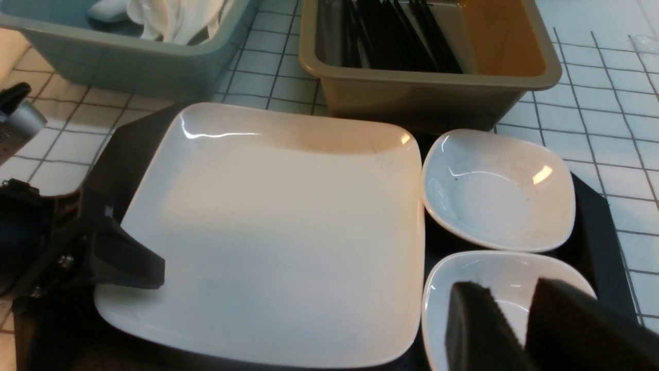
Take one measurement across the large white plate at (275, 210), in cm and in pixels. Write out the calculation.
Physical size ≈ 24.3 cm
Edge pixels: (123, 219), (423, 255)
Size in pixels = √((423 - 123)² + (255 - 219)²) = 302 px
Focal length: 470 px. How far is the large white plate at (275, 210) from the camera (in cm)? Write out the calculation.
Depth = focal length · physical size / size in pixels = 470 · 24.3 / 302 = 37.8 cm
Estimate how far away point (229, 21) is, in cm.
43.1
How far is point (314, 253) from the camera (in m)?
0.382
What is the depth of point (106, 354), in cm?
32.6
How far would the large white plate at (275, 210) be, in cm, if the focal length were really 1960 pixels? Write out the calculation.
Depth = focal length · physical size / size in pixels = 1960 · 24.3 / 302 = 157.7 cm
